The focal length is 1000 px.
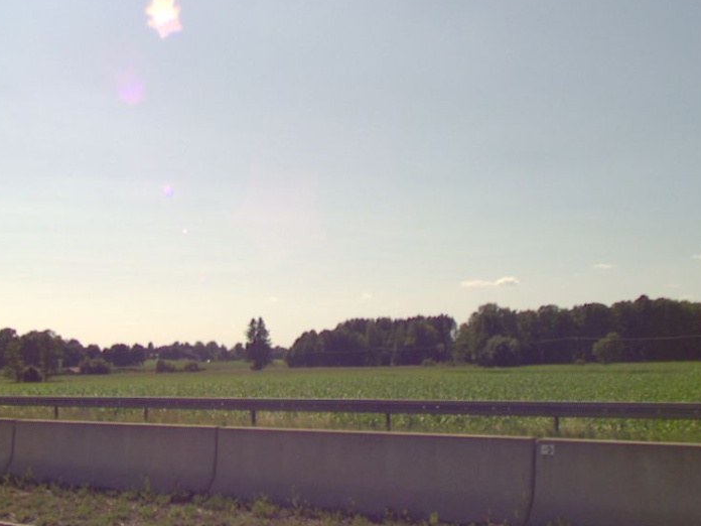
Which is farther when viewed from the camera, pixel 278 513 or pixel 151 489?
pixel 151 489

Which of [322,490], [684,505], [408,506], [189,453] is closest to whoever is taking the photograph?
[684,505]

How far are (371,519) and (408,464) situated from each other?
0.58 meters

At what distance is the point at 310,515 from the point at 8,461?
4.99 meters

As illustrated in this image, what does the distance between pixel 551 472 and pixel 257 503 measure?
2.93m

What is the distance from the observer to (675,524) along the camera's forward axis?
296 inches

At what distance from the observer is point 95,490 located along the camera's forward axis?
10921 mm

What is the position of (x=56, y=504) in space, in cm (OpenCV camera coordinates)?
(-317, 251, 1040)

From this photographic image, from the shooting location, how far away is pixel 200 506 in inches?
389

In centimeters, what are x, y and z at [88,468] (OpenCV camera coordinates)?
(-306, 231, 1131)

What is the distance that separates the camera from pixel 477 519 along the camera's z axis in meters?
8.34

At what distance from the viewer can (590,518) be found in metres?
7.88

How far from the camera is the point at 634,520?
25.3ft

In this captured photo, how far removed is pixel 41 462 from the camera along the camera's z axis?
11781 millimetres

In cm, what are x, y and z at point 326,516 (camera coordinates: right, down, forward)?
(-22, 222, 897)

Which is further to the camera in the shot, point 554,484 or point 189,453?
point 189,453

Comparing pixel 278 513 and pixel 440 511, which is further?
pixel 278 513

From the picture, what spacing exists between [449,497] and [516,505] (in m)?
0.63

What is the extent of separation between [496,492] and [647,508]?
125 cm

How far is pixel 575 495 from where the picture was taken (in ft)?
26.4

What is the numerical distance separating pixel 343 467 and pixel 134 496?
103 inches

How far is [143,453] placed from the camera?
1086 cm

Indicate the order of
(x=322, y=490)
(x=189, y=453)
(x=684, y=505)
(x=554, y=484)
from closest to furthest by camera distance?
(x=684, y=505) → (x=554, y=484) → (x=322, y=490) → (x=189, y=453)
